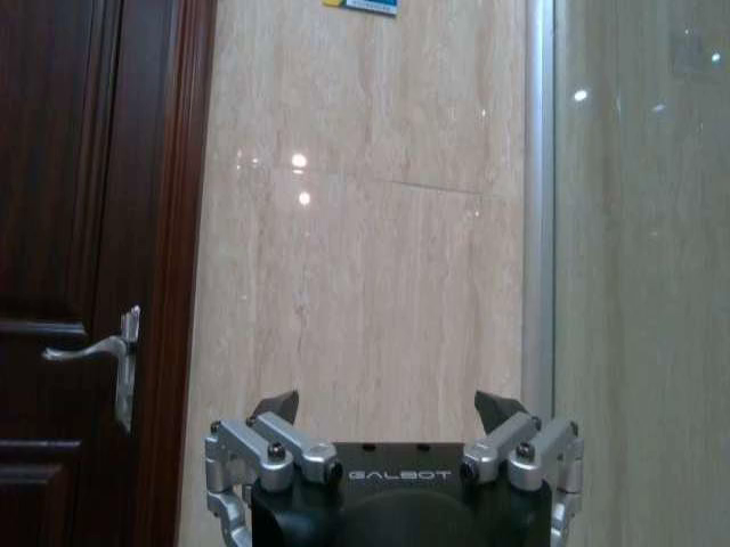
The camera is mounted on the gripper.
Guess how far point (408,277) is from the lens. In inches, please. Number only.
22.7
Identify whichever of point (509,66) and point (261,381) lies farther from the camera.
point (509,66)
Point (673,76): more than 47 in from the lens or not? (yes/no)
no
